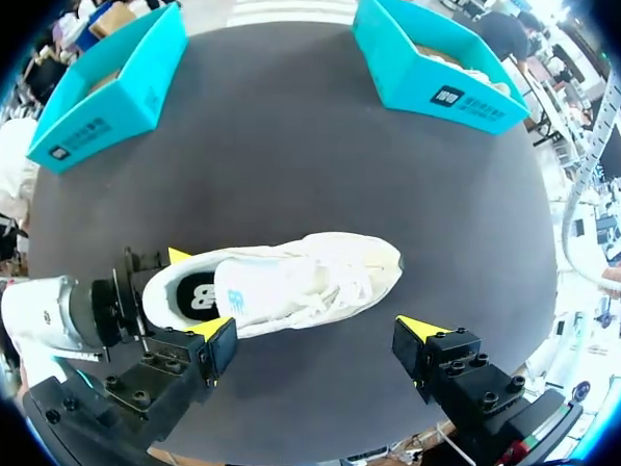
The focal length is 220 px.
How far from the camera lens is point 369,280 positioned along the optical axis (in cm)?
21.2

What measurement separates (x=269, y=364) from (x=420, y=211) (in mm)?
321

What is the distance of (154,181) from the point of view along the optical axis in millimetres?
275

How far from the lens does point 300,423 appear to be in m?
0.249

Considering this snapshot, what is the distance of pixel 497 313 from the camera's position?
0.310m

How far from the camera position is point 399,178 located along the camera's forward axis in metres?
0.317

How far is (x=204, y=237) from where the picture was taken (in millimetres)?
274

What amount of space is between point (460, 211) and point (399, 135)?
0.172 metres

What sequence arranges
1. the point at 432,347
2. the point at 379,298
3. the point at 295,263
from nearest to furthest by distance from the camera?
the point at 432,347 → the point at 295,263 → the point at 379,298

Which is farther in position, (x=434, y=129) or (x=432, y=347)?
(x=434, y=129)

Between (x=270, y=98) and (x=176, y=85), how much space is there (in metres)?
0.212

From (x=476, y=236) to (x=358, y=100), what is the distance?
330 mm

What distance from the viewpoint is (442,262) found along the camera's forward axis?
307 millimetres

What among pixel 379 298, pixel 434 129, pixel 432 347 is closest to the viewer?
pixel 432 347

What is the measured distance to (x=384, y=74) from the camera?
0.984ft

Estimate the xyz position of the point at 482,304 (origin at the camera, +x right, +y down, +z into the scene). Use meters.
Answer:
(0.328, 0.134, 0.308)

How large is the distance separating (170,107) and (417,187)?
46.0 cm

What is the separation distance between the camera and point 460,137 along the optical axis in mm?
350

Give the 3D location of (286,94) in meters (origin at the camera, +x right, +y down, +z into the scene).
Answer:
(-0.042, -0.236, 0.317)

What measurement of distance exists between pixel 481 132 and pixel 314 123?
0.410 m

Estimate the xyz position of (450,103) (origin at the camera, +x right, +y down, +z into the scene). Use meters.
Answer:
(0.260, -0.246, 0.295)

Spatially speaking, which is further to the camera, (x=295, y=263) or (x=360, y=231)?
(x=360, y=231)

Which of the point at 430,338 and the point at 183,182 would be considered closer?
the point at 430,338
